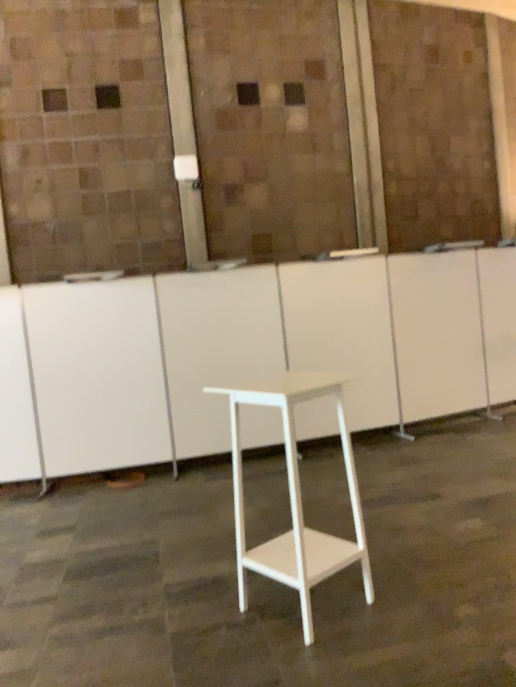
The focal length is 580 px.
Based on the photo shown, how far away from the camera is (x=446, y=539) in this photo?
361 cm

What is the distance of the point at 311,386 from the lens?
2908 millimetres

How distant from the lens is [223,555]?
3.71 m

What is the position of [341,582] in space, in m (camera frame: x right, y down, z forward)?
(0.47, 1.36, 3.19)

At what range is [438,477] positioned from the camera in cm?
475

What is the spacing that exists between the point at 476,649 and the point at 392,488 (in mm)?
2093

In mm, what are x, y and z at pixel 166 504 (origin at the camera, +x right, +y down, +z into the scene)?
(-747, 1398, 4785)

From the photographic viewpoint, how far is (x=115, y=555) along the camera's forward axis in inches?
152

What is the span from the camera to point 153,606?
314 cm

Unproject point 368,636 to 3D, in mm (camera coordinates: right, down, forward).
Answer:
(518, 1396, 2684)

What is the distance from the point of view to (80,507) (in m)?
4.93

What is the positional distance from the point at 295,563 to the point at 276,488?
2023 mm

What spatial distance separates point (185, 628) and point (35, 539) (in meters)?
1.92

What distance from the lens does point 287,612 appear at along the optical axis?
2.96 meters

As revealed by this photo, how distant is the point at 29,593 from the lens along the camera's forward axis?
344 cm
